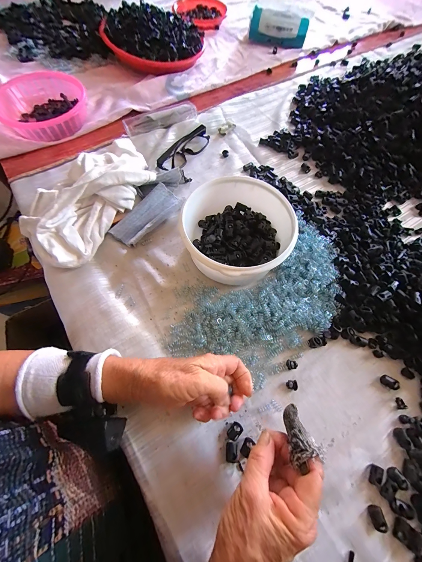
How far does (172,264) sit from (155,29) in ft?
2.167

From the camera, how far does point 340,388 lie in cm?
31.2

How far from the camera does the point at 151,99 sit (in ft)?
1.845

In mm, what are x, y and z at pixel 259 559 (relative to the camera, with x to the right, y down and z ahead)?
(37, 208, 175)

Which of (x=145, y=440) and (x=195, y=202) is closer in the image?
(x=145, y=440)

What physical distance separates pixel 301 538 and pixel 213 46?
0.988m

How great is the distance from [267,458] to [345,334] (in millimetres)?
199

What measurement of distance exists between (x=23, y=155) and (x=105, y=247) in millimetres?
339

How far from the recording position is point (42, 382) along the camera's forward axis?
0.240m

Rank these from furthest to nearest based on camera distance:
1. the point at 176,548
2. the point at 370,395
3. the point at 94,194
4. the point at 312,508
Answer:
1. the point at 94,194
2. the point at 370,395
3. the point at 176,548
4. the point at 312,508

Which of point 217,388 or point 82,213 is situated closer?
point 217,388

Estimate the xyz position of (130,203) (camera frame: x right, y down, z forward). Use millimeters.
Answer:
(-136, -130, 394)

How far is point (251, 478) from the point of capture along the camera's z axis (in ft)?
0.668

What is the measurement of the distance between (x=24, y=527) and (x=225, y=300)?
0.296 metres

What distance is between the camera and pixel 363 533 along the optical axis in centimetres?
25.0

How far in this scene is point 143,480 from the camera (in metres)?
0.266

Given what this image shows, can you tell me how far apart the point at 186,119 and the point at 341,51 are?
0.545m

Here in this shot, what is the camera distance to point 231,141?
19.89 inches

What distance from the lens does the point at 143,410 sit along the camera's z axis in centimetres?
28.9

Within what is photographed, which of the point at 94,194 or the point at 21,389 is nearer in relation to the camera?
the point at 21,389

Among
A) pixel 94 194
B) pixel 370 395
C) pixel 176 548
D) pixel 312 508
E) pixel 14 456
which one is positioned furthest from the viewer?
pixel 94 194

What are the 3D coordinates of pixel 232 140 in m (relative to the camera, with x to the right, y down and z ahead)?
(0.047, -0.303, 0.507)

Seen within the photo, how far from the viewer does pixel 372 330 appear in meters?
0.334
